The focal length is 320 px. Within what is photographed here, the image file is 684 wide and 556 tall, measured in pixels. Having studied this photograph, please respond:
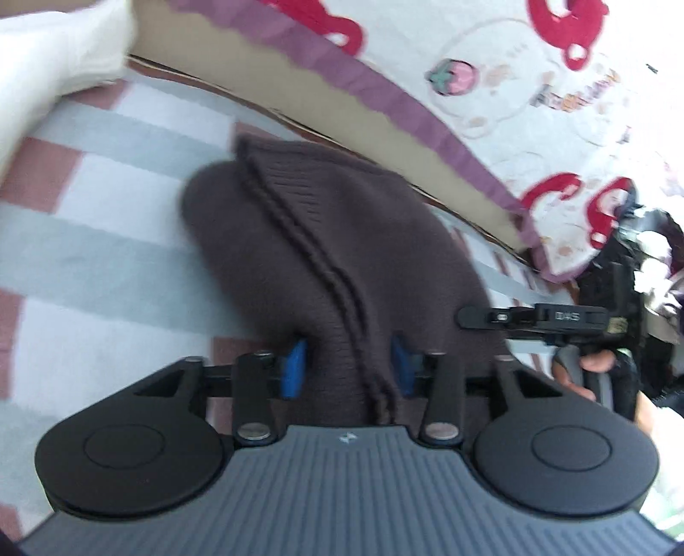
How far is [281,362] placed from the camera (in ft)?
0.329

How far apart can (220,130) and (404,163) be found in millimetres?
302

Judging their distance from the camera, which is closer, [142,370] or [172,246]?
[142,370]

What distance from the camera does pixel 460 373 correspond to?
3.44 inches

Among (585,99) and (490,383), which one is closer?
(490,383)

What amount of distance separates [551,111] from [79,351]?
64.6 centimetres

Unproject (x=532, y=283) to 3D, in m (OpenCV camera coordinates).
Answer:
(0.513, 0.029, 0.773)

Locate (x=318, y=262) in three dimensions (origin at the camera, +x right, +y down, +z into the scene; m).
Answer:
(-0.013, -0.005, 0.158)

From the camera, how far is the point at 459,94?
0.367 m

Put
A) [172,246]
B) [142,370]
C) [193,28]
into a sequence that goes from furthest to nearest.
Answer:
[193,28] → [172,246] → [142,370]

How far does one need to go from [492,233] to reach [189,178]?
2.181ft

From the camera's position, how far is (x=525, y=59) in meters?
0.320

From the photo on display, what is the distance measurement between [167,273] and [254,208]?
64 mm

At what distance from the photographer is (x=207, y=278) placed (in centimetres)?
18.2

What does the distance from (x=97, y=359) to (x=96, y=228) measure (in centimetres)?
7.6

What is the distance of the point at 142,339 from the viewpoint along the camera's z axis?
13.9cm

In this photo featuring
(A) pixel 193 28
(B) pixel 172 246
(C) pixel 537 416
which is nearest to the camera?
(C) pixel 537 416

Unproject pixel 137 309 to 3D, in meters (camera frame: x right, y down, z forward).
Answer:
(-0.110, 0.019, 0.144)

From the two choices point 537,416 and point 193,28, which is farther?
point 193,28

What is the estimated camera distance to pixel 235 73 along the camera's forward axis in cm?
29.3

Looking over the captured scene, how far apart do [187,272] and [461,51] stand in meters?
0.388

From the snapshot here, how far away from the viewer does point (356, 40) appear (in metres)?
0.283

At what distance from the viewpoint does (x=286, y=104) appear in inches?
13.37
